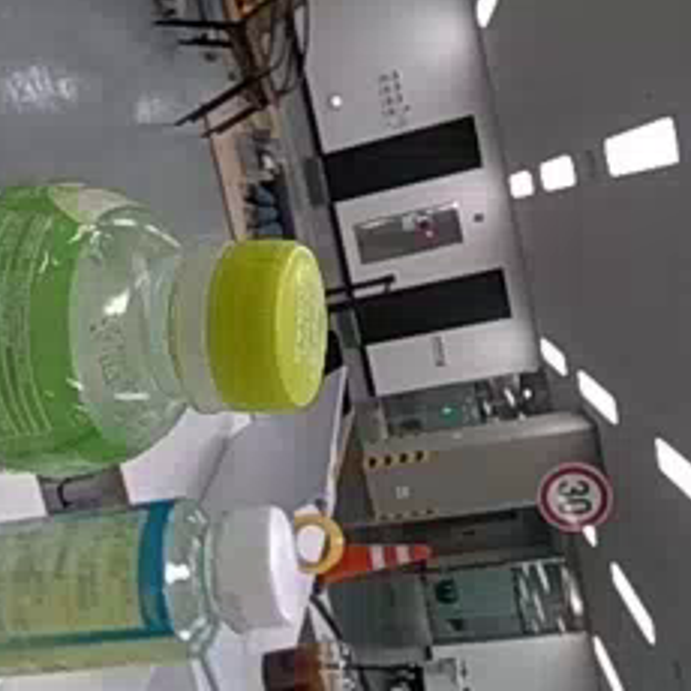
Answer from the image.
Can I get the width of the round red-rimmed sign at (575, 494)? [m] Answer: Approx. 0.45 m
